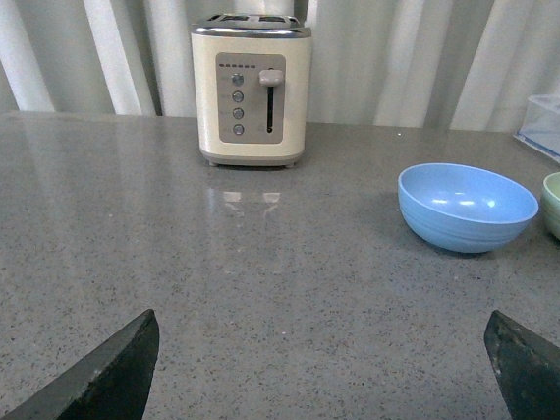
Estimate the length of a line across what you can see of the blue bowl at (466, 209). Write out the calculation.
Real size ~ 12.3 cm
Edge pixels: (398, 192), (527, 225)
Apparent size = sqrt((527 - 398)**2 + (225 - 192)**2) = 133 px
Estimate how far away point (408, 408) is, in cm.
25.1
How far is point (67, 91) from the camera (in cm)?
80.2
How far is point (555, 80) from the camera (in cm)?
74.7
